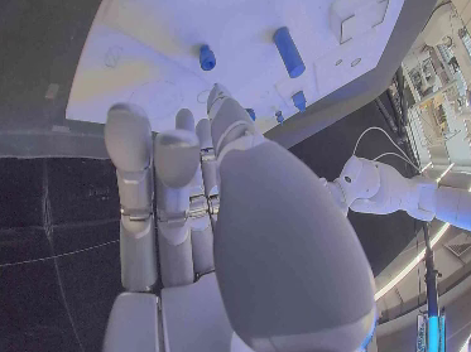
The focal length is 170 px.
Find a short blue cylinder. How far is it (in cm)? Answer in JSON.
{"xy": [283, 41], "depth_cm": 14.1}
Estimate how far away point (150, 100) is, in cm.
17.3
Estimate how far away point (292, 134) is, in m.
0.607
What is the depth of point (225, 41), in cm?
14.6
